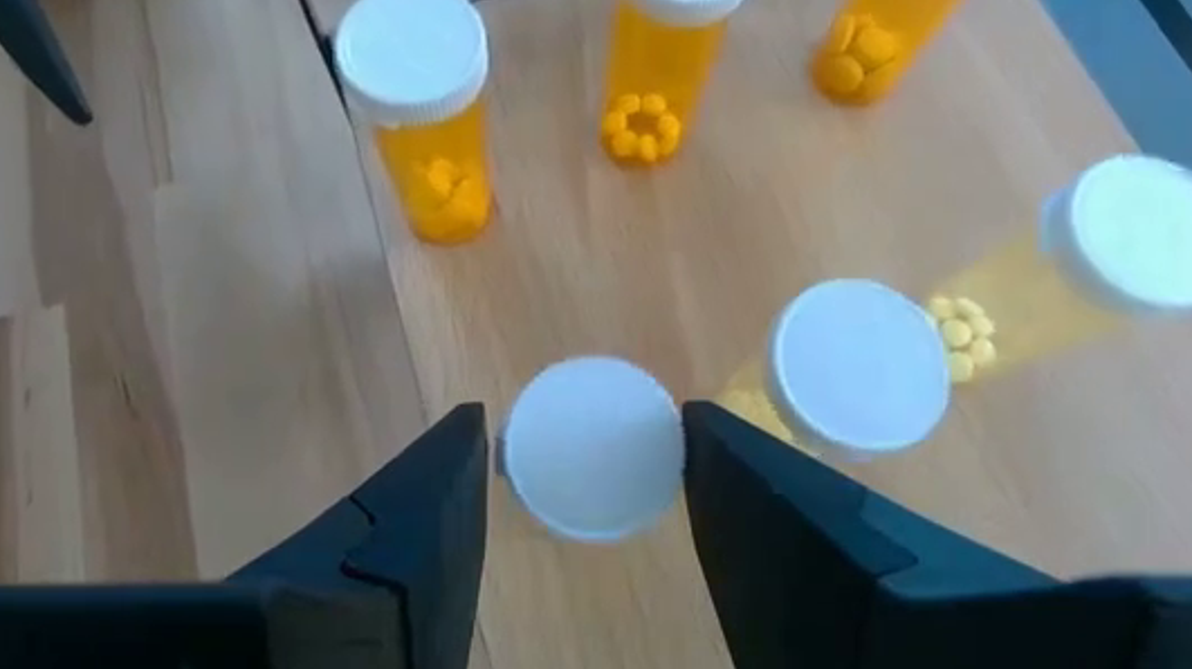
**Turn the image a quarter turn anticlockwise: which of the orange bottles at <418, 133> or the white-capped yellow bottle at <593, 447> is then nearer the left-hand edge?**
The orange bottles

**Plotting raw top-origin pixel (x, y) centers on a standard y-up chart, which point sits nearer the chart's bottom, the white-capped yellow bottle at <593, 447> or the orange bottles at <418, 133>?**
The orange bottles

